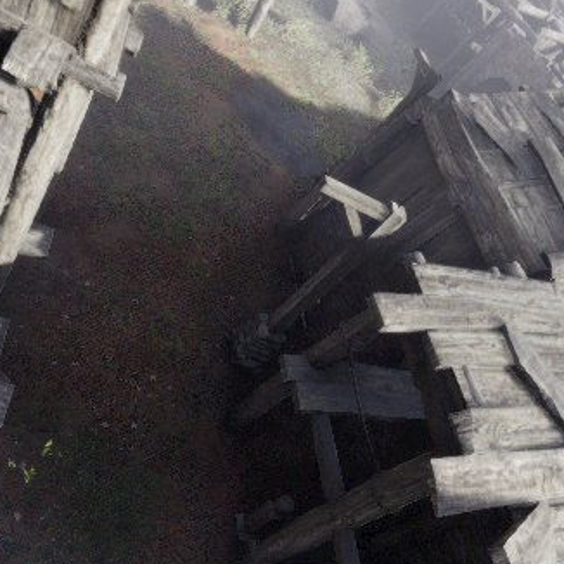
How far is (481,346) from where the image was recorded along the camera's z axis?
6.54 meters

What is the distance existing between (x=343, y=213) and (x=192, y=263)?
358cm

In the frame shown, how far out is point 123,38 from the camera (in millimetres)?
6670

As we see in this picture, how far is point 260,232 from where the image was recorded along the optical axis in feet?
46.0

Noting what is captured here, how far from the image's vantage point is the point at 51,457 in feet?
27.4

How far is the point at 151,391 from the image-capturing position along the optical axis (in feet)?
32.9

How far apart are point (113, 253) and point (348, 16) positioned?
18664 mm

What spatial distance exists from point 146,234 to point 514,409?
27.4 feet

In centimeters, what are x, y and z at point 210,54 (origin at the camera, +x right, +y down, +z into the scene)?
(-216, -707, 1690)

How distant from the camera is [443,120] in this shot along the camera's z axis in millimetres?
10726

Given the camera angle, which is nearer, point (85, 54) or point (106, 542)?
point (85, 54)

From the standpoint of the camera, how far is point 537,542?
499 cm

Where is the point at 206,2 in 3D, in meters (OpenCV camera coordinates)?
(-2.62, -9.99, 19.35)

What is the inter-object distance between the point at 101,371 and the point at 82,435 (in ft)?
3.69

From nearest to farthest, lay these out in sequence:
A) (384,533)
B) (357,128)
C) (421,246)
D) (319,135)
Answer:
(384,533)
(421,246)
(319,135)
(357,128)

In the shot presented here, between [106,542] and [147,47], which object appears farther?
[147,47]

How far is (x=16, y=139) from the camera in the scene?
20.1 feet

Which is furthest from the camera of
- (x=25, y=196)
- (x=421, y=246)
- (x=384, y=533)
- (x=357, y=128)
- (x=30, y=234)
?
(x=357, y=128)

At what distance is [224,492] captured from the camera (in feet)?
31.9

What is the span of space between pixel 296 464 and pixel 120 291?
4.63 metres

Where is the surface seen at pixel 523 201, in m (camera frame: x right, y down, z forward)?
(4.25, -1.43, 9.26)

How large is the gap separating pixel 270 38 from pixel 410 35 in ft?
46.0

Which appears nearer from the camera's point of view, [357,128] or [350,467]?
[350,467]
